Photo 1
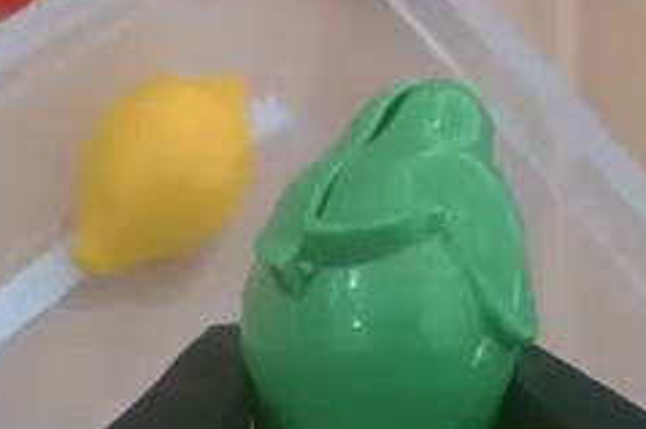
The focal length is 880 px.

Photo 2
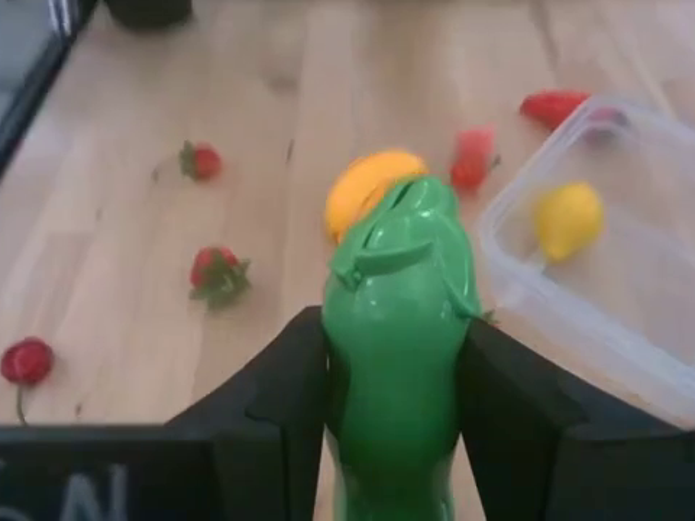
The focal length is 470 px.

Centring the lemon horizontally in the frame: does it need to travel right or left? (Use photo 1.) Right.
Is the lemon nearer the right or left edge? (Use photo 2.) Right.
